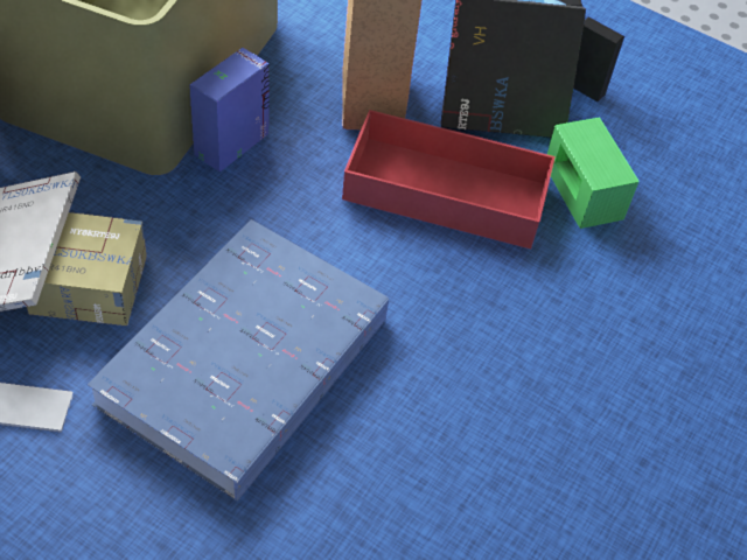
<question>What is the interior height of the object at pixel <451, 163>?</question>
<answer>Roughly 3.0 cm.</answer>
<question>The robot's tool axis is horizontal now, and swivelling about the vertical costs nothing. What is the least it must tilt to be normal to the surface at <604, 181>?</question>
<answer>Roughly 89 degrees.</answer>
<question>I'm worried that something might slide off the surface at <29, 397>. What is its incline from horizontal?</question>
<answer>Roughly 0 degrees.</answer>
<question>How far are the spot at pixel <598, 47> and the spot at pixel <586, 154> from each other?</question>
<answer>Roughly 12.0 cm.</answer>
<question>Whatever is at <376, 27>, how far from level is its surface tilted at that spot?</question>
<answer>Roughly 90 degrees.</answer>
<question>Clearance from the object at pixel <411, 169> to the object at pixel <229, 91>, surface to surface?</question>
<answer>Roughly 7.7 cm.</answer>
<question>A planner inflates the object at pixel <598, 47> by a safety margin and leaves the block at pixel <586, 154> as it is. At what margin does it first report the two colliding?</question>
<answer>Roughly 6.8 cm.</answer>
